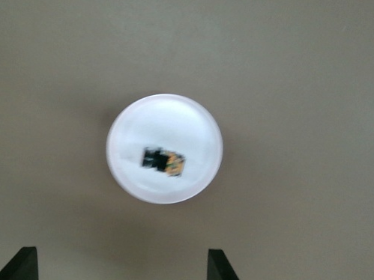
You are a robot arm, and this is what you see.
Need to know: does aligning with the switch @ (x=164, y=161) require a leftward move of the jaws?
No
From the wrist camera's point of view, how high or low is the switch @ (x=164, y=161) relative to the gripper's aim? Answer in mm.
7 up
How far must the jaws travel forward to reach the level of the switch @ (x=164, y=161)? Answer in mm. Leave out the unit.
309
